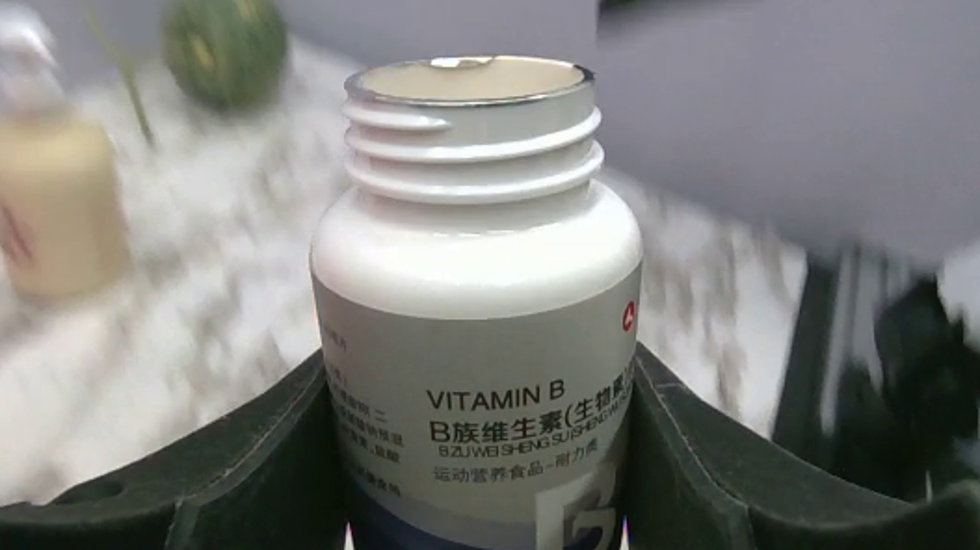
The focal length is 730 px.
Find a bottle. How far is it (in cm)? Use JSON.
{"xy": [476, 264], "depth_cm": 9.1}
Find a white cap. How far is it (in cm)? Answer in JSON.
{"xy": [26, 78], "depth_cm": 42.4}
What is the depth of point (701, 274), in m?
0.70
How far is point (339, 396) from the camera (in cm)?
10.8
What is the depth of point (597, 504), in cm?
11.4
